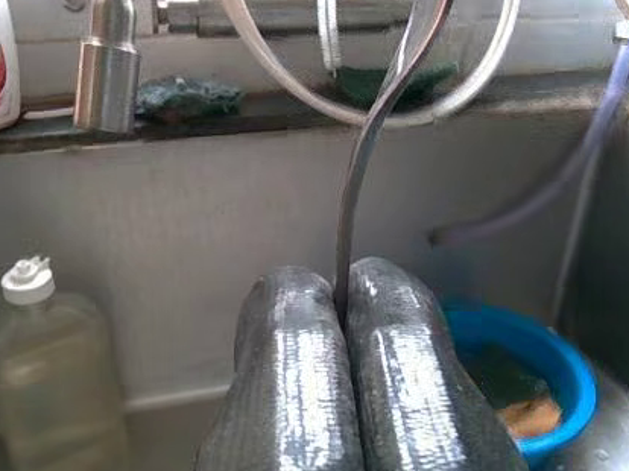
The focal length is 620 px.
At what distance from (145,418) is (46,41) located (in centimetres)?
28.1

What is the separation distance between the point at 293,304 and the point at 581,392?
16.35 inches

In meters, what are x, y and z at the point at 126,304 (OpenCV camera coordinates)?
(-0.136, 0.050, 0.427)

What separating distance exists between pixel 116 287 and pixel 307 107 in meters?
0.184

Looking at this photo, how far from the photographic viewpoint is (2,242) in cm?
38.2

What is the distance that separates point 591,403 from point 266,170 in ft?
0.916

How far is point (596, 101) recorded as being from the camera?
477mm

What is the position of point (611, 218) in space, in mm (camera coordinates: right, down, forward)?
(234, -13, 484)

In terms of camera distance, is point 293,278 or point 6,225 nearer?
point 293,278

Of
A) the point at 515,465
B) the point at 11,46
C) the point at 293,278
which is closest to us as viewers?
the point at 515,465

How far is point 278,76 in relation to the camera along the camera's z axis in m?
0.382

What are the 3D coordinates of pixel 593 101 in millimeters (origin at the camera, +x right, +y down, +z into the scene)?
(215, -104, 477)

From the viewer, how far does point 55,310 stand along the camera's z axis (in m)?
0.361

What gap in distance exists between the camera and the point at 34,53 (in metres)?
0.408

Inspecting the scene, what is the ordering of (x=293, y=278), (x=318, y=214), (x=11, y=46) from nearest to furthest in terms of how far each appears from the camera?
(x=293, y=278) → (x=11, y=46) → (x=318, y=214)

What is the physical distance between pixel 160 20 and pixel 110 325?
0.213m

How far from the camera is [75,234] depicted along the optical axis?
1.300 feet

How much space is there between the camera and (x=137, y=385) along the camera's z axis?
1.490ft

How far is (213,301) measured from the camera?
0.448 metres

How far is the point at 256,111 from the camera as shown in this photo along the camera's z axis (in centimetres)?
41.1

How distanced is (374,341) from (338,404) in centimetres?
1.2

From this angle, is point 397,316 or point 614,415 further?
point 614,415

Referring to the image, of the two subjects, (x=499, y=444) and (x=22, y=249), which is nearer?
(x=499, y=444)
